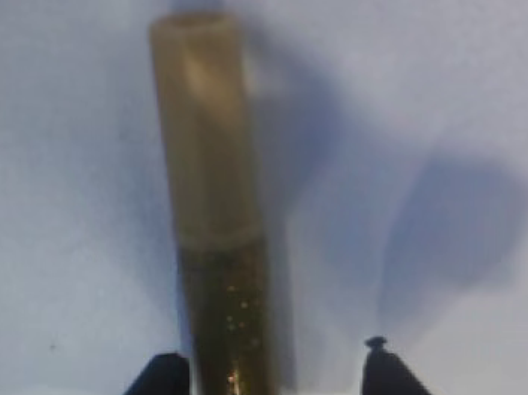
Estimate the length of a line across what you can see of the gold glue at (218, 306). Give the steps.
Real size ≈ 1.3 cm
Endpoints: (187, 310), (268, 300)
Size in the image = √((268 − 187)² + (310 − 300)²) = 82 px
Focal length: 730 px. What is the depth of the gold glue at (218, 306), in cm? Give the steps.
Depth = focal length × real size ÷ size in the image = 730 × 1.3 ÷ 82 = 11.6 cm
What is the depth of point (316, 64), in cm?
10.6
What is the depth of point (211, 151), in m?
0.10
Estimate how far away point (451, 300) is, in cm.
12.5
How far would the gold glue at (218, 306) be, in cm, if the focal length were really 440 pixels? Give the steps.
Depth = focal length × real size ÷ size in the image = 440 × 1.3 ÷ 82 = 7.0 cm
